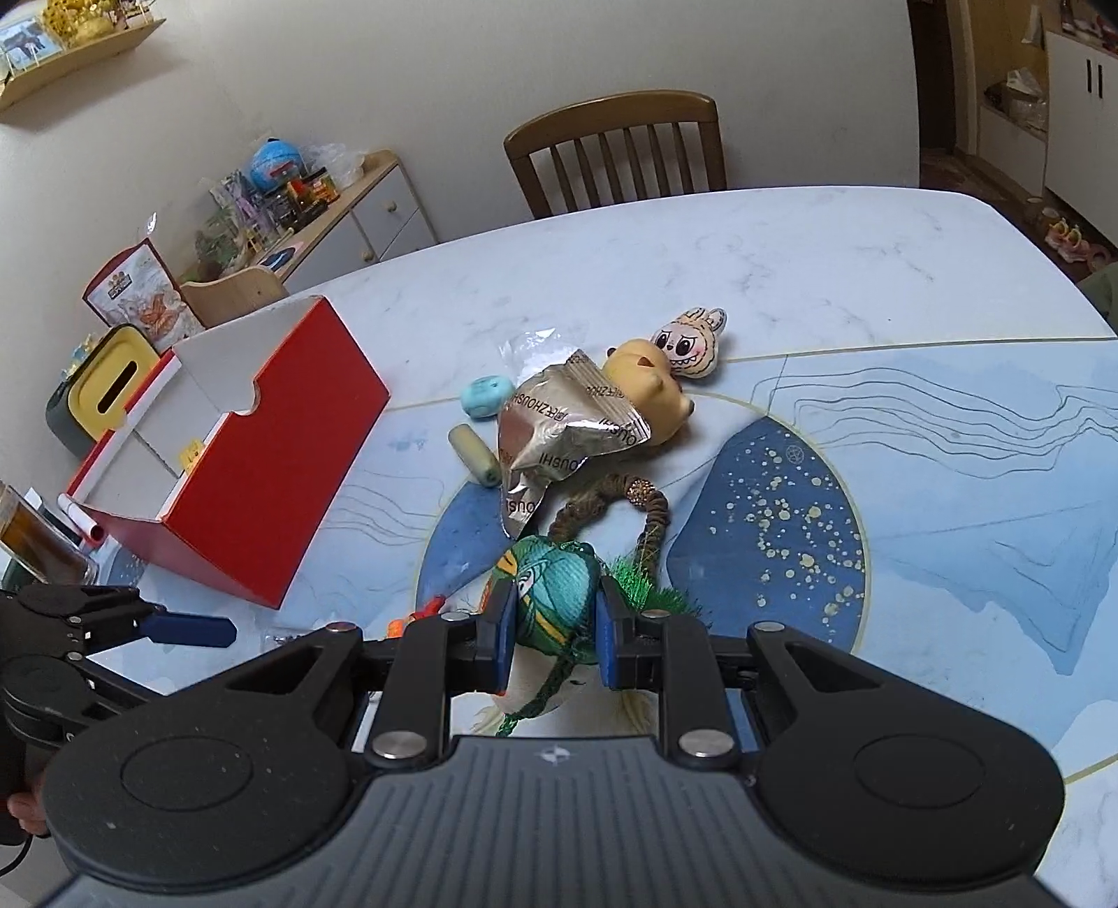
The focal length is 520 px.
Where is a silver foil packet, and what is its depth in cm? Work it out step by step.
Location: (568, 414)
Edge pixels: (501, 474), (616, 387)
Span in pixels = √((616 − 501)² + (474 − 387)²) = 144 px
True span ≈ 7.9 cm
Distance = focal length × true span ÷ span in pixels = 520 × 7.9 ÷ 144 = 28.5 cm
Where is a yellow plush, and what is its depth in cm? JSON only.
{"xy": [638, 367], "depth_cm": 28.3}
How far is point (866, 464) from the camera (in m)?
0.252
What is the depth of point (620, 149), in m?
0.973
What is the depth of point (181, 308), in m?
0.637
